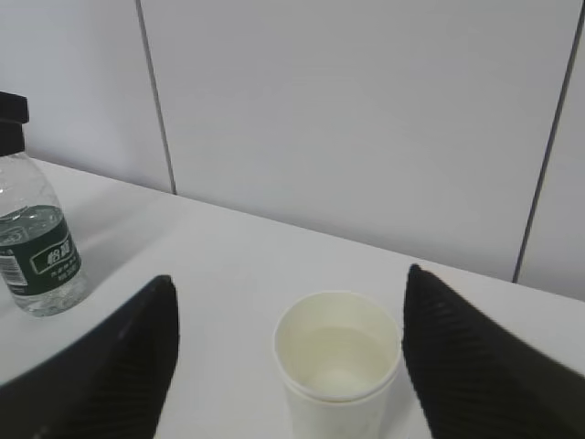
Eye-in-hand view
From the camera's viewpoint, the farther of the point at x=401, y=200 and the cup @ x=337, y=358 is the point at x=401, y=200.
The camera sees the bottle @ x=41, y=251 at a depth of 36.7 cm.
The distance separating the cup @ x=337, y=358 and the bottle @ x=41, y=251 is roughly 25.1 cm.
